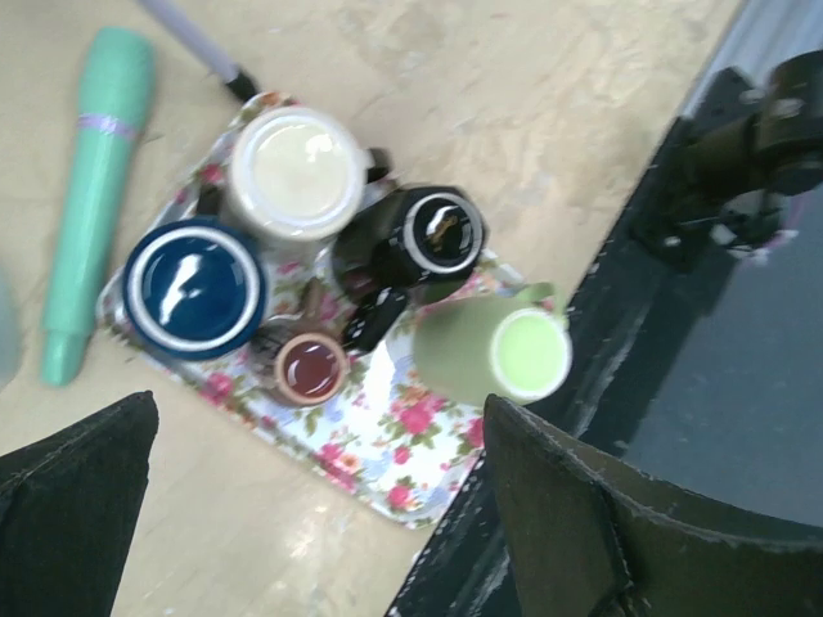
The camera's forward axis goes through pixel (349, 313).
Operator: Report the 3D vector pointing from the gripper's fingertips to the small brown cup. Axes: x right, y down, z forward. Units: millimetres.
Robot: (-22, -1, 174)
